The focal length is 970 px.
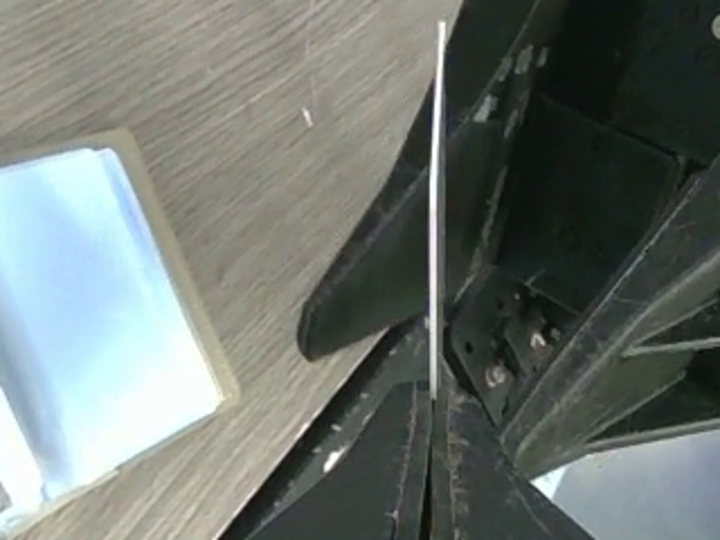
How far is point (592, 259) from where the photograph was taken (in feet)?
0.71

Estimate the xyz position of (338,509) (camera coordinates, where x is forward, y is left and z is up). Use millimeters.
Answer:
(95, 2, -23)

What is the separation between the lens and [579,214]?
219 mm

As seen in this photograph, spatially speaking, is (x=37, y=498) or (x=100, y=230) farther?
(x=100, y=230)

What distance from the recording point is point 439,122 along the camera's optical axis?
0.688ft

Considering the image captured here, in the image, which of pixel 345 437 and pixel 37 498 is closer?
pixel 37 498

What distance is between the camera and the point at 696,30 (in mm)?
203

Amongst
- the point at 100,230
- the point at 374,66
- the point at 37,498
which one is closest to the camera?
the point at 37,498

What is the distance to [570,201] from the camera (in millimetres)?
220

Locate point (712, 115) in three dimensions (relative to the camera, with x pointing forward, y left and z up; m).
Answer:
(0.201, -0.075, 0.033)

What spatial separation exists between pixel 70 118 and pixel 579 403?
213mm

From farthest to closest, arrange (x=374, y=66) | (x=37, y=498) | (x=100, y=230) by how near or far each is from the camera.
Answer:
(x=374, y=66)
(x=100, y=230)
(x=37, y=498)

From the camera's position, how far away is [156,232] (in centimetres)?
34.3

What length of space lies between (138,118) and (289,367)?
110mm

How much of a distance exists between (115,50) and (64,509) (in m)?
0.16

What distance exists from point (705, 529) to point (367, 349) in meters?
0.35

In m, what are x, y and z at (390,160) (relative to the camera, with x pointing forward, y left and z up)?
(0.465, -0.016, 0.052)

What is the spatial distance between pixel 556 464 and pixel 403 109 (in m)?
0.31

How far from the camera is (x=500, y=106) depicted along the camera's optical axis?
0.21m

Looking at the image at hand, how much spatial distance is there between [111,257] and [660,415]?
183 mm

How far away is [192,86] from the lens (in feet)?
1.24

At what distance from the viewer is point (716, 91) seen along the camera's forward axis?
200mm
